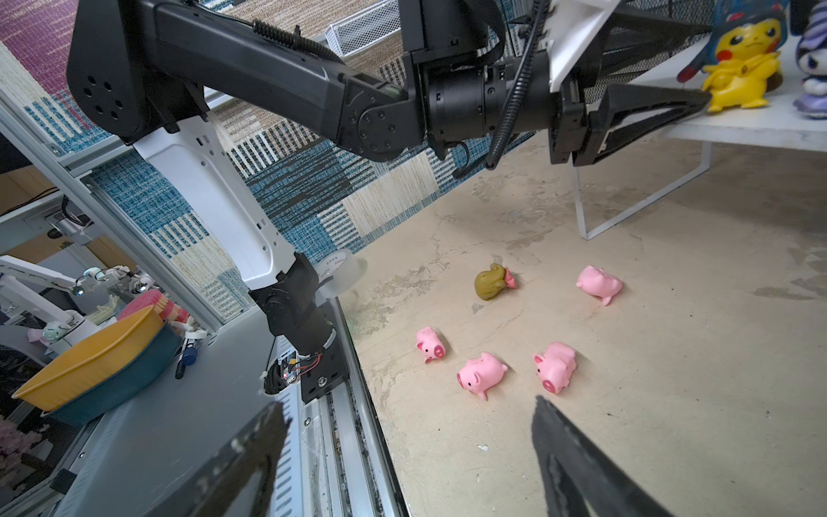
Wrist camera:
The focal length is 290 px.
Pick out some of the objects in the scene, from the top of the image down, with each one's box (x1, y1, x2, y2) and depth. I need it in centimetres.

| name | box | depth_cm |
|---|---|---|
| woven striped rug | [0, 0, 468, 319] | 72.6 |
| yellow Pikachu figurine | [702, 18, 782, 113] | 19.7 |
| olive green toy | [474, 263, 517, 300] | 39.0 |
| pink pig toy | [576, 265, 623, 306] | 31.2 |
| yellow plastic basin | [12, 306, 164, 411] | 56.0 |
| pink pig toy | [416, 326, 445, 364] | 35.5 |
| pink pig toy | [534, 342, 577, 394] | 26.6 |
| pink pig toy | [457, 352, 508, 400] | 29.3 |

